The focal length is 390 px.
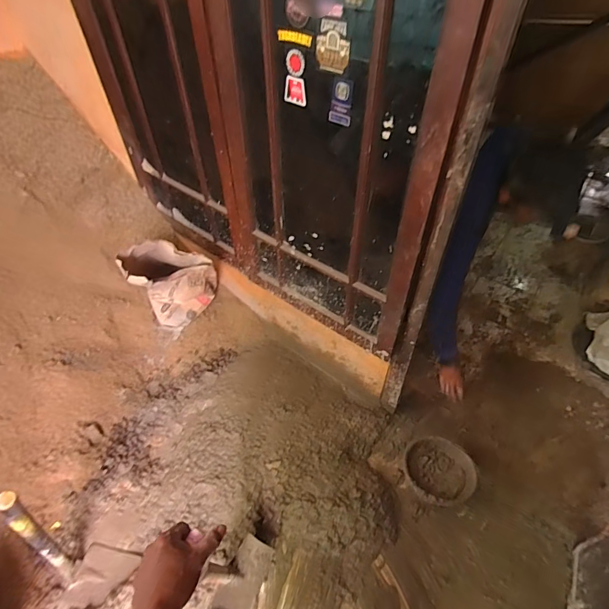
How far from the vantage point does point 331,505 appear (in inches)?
54.29

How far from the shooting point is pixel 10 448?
135.9cm

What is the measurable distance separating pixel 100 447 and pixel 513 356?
1821mm

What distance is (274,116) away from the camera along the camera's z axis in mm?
1066

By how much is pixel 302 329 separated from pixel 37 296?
1.09 m

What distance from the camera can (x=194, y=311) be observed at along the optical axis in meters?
1.76

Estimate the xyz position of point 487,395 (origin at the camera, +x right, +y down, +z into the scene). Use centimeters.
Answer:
(80.5, 39.9, 169.1)

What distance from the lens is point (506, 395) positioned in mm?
1678

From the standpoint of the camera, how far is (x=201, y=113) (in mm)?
1323

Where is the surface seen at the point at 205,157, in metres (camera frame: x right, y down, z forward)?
(-0.369, -0.549, 1.438)

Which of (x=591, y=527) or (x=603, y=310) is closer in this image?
(x=591, y=527)

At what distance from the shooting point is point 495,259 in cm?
223.8

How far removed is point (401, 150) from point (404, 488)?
1.19m

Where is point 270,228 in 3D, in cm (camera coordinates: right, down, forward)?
(-12.1, -27.1, 137.7)

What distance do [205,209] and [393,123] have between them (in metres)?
0.98

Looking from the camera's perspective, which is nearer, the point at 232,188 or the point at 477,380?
the point at 232,188

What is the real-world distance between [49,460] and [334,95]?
1.54 m

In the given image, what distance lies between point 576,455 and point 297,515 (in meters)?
1.09

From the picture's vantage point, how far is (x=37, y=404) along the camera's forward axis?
4.689 feet

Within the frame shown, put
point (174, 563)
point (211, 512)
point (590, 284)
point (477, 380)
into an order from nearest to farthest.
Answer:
1. point (174, 563)
2. point (211, 512)
3. point (477, 380)
4. point (590, 284)

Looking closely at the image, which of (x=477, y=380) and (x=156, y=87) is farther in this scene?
(x=477, y=380)

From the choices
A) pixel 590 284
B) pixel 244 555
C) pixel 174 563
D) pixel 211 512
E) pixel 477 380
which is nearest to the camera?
pixel 174 563

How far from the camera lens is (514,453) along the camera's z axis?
1.47m
